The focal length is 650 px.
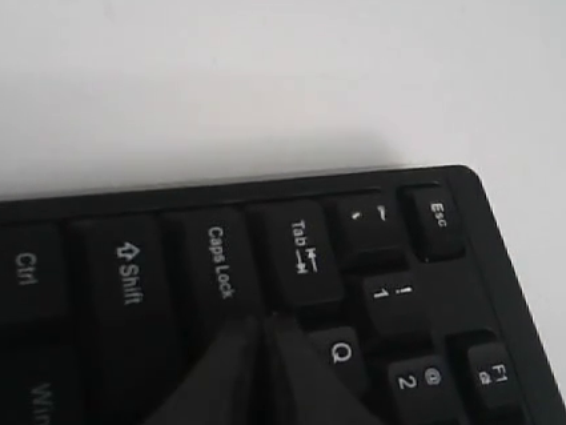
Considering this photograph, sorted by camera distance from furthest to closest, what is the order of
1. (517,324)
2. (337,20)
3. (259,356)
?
(337,20) > (517,324) > (259,356)

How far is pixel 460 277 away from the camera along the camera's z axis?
0.518 ft

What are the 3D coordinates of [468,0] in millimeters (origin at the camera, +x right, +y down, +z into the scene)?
(62, -72, 227)

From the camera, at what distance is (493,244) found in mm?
165

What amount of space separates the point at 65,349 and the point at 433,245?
3.36 inches

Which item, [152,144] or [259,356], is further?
[152,144]

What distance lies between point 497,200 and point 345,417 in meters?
0.134

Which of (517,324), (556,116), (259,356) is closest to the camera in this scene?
(259,356)

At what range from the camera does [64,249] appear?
125 mm

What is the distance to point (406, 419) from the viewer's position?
5.34 inches

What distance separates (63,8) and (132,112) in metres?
0.032

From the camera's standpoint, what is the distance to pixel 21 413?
0.362 ft

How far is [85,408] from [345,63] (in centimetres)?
12.3

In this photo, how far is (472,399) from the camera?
0.474 feet

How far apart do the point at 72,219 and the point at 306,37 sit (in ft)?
0.314

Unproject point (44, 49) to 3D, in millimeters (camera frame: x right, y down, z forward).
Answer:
(-57, -39, 156)

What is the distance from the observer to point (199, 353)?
0.125 meters

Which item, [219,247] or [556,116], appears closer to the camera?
[219,247]

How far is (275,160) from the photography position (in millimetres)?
172

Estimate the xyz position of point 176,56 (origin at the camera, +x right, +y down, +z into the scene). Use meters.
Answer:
(-0.028, -0.041, 0.171)

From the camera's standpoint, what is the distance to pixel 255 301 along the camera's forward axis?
0.133m

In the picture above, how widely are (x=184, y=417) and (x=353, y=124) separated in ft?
0.405

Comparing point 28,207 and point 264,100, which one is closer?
point 28,207
